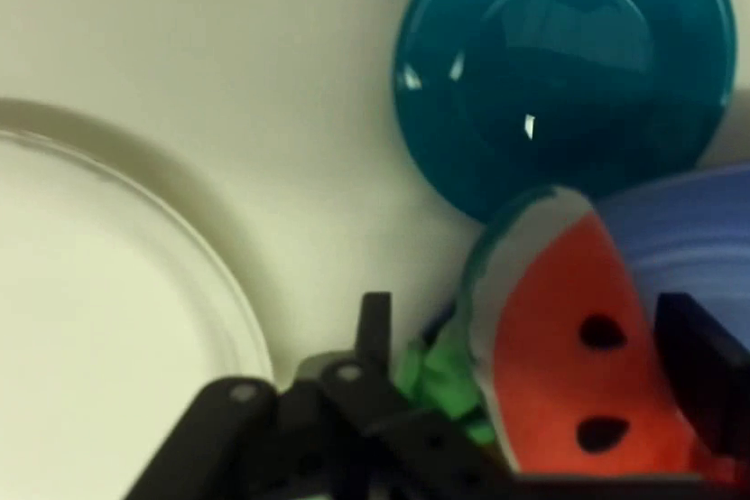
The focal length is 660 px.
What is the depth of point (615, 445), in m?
0.152
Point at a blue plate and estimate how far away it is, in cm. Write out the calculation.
Position in the image: (563, 58)
Opposite edges: (395, 87), (732, 20)
Apparent size = √((732 − 395)² + (87 − 20)²) = 344 px
Actual size ≈ 9.8 cm
Distance = focal length × actual size / apparent size = 660 × 9.8 / 344 = 18.8 cm
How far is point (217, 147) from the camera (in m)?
0.213
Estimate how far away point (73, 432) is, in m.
0.251
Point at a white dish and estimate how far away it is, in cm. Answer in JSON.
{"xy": [34, 315], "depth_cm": 23.4}
